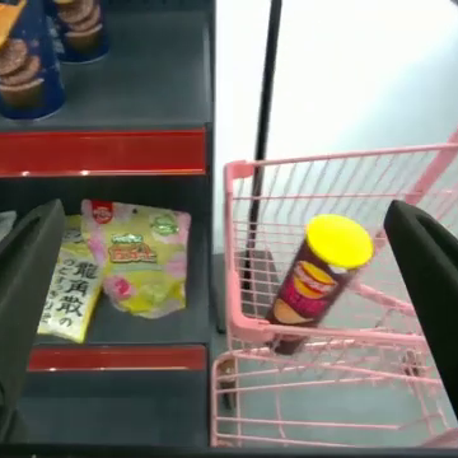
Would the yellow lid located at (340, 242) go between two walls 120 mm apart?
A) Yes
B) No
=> A
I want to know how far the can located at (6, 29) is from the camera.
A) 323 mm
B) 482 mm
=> A
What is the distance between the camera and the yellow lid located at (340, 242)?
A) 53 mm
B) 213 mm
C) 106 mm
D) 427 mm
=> D
